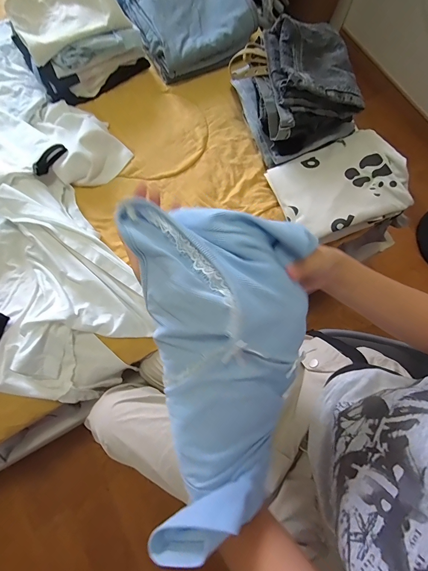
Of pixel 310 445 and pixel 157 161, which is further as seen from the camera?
pixel 157 161

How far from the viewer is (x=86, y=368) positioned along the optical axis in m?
0.607

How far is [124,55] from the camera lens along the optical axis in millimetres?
723

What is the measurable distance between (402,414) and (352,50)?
169.9 cm

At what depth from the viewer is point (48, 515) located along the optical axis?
0.892 meters

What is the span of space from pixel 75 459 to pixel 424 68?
188.7 cm

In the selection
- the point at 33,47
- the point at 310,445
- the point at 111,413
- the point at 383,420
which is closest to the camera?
the point at 383,420

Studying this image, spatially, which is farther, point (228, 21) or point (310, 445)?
point (228, 21)

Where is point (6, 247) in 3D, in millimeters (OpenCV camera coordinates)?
(-446, -82, 622)

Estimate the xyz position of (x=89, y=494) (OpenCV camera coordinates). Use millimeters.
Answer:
(-393, 660, 914)

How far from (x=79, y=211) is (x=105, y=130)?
0.217 m

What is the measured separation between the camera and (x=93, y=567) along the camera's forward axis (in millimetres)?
893

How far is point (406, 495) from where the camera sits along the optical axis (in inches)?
9.13

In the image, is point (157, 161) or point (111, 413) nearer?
point (111, 413)

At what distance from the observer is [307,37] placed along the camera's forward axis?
0.600 meters

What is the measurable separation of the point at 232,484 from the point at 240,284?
0.190 metres

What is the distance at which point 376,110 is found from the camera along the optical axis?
1356mm

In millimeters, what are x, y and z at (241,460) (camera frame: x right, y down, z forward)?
(28, 172, 285)

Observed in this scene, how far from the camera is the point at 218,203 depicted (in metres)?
0.693

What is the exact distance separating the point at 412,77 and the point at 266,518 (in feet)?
5.282

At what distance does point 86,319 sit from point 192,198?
1.168 ft

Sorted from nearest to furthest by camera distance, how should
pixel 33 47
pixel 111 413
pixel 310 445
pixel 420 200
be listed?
pixel 310 445
pixel 111 413
pixel 33 47
pixel 420 200

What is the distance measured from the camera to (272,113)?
0.611m
